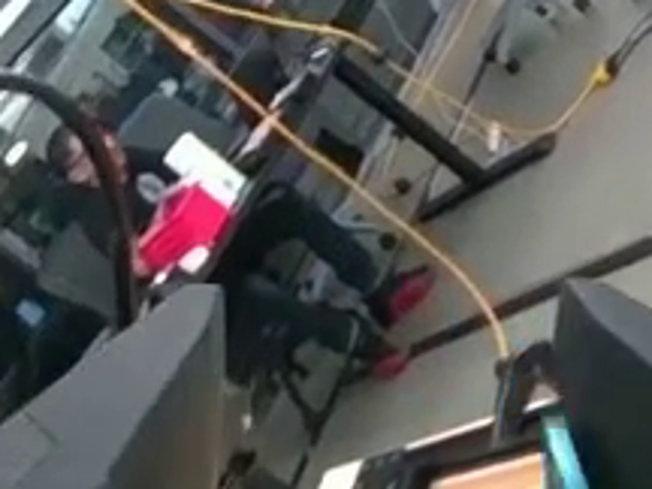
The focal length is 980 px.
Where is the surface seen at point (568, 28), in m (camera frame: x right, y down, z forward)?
(0.987, -0.880, 3.943)

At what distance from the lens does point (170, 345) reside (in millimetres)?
88

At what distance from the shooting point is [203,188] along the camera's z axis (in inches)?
115.97

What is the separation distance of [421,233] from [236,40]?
1033mm

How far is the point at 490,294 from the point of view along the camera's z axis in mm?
3041

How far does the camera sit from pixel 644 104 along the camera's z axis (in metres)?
2.982

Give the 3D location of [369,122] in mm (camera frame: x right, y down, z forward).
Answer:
(171, -486, 3837)

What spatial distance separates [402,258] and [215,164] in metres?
1.066

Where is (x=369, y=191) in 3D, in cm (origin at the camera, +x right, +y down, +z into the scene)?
(16.9, -21.2, 382.5)

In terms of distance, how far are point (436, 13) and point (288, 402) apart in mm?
1684

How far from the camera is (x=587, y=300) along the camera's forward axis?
9.8 centimetres

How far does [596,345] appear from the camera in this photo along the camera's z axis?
0.092m

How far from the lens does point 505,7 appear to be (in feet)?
13.182

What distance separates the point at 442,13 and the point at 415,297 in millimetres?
1214

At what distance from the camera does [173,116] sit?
10.485 ft

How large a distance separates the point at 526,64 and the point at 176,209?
1832 mm

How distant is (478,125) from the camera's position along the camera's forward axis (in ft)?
12.493

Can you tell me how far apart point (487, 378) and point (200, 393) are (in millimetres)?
2724
